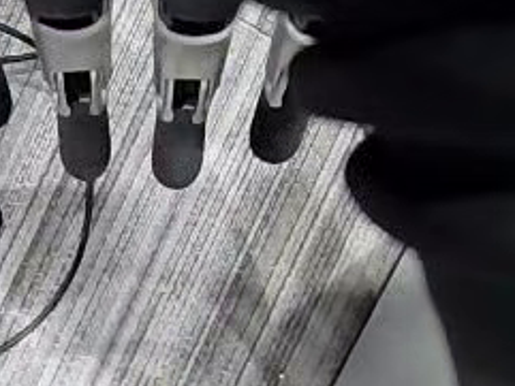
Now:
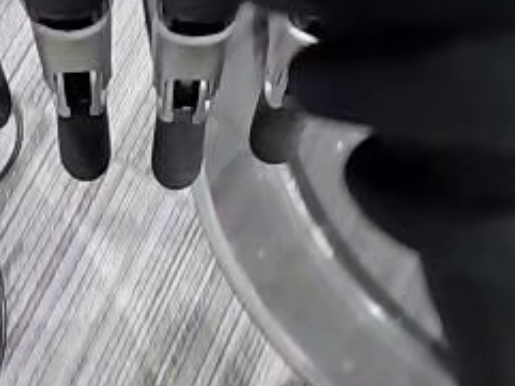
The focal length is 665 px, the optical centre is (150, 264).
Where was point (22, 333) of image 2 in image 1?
[108, 193]
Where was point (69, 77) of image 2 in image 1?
on the gripper
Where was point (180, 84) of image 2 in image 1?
on the gripper
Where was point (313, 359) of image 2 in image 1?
hidden
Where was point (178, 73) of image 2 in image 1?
on the gripper
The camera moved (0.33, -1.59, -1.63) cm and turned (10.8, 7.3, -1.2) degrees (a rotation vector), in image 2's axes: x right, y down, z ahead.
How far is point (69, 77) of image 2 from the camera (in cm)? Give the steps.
In image 1: it moves with the camera, so can't triangulate
Depth ≈ 14.8 cm
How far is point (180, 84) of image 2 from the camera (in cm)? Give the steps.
In image 1: it moves with the camera, so can't triangulate
Depth ≈ 14.5 cm
